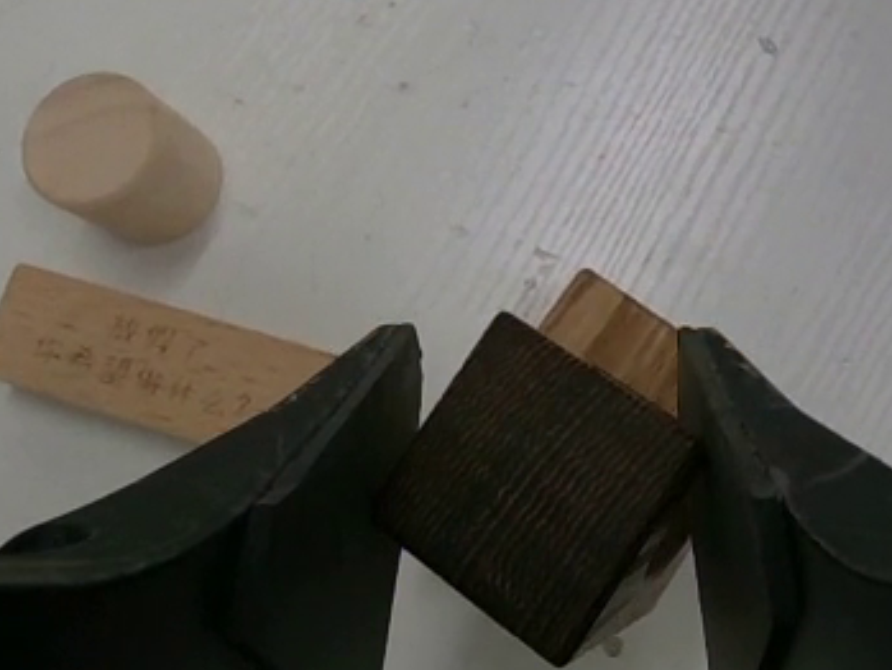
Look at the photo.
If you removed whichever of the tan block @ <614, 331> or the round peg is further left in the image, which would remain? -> The tan block
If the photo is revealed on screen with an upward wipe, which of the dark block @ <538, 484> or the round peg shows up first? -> The dark block
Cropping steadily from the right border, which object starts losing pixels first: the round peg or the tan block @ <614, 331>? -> The tan block
